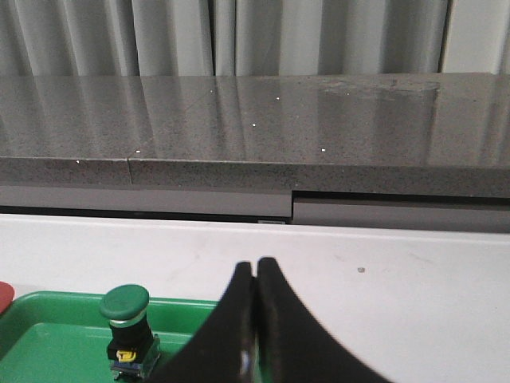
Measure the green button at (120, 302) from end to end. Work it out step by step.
Physical span ≈ 3.7 cm
Edges: (100, 302), (147, 302)
Apparent span = 147 - 100 = 47 px
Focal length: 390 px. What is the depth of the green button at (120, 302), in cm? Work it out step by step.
Depth = focal length · physical span / apparent span = 390 · 3.7 / 47 = 30.7 cm
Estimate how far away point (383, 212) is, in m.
0.532
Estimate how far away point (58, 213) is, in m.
0.610
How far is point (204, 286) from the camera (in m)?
0.441
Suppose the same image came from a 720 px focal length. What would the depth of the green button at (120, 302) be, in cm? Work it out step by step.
Depth = focal length · physical span / apparent span = 720 · 3.7 / 47 = 56.7 cm
